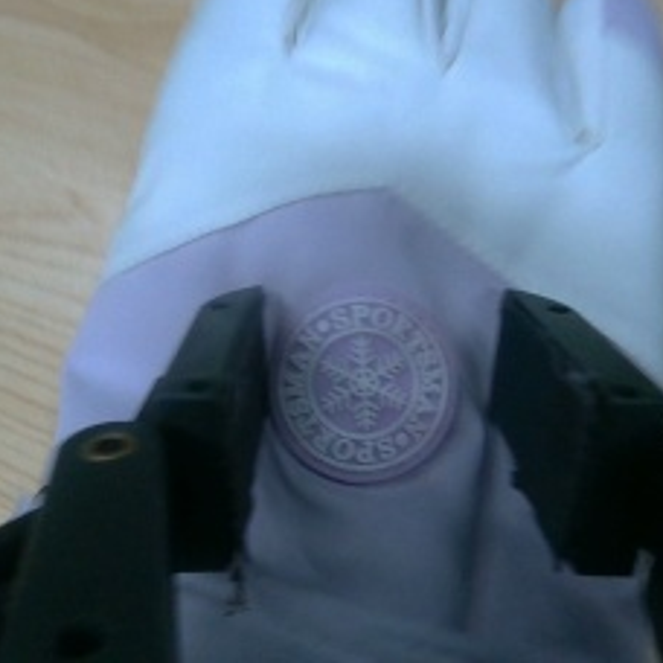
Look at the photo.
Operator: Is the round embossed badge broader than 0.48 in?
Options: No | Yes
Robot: Yes
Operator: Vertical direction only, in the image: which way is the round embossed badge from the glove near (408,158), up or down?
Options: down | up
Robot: down
